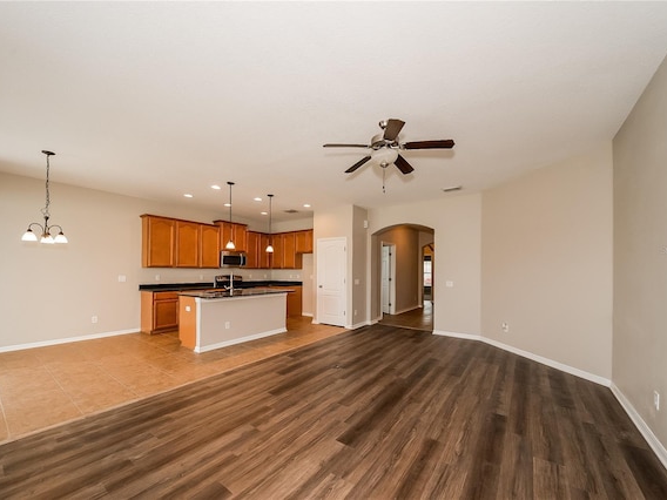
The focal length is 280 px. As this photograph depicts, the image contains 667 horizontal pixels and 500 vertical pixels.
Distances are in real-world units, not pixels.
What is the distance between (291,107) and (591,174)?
12.6 feet

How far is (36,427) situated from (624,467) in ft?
15.5

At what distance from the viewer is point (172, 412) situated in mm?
2685

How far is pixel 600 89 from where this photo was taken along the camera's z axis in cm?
240

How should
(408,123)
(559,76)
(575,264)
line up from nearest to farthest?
1. (559,76)
2. (408,123)
3. (575,264)

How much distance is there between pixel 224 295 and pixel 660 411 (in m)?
5.21

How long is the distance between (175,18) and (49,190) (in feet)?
17.3

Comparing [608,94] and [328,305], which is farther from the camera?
[328,305]

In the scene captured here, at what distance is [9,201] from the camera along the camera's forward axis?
446 centimetres

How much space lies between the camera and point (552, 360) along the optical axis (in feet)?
13.4

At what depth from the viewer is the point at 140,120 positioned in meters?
2.77

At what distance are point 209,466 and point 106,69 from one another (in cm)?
303

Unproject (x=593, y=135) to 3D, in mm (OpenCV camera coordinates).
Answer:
(2924, -1293, 3232)

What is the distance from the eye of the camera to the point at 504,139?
128 inches

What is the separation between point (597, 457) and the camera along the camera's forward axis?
7.19ft

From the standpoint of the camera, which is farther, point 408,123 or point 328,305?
point 328,305

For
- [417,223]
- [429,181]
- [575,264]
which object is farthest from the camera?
[417,223]

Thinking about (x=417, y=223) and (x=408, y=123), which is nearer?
(x=408, y=123)

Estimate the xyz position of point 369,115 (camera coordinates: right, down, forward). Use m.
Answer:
(0.33, -1.30, 2.69)

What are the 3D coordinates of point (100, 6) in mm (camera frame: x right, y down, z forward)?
(-1324, -1378, 1536)

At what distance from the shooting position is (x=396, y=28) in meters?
1.73

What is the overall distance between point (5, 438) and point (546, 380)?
5588mm

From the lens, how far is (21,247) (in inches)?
180
